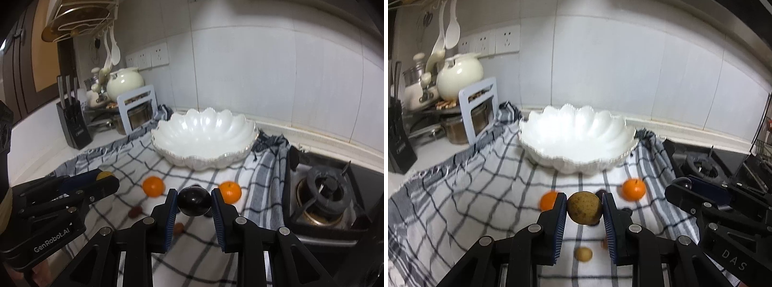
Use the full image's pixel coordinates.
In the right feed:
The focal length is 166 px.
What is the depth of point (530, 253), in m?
0.058
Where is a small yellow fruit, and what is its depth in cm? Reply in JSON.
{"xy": [583, 253], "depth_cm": 19.2}
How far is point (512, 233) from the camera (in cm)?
21.8
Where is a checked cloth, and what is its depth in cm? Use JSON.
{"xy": [483, 195], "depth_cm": 26.9}
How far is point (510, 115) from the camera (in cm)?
47.1
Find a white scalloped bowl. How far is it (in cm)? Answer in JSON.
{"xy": [578, 140], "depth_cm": 45.1}
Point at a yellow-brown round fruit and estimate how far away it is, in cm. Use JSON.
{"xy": [584, 207], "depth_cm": 11.1}
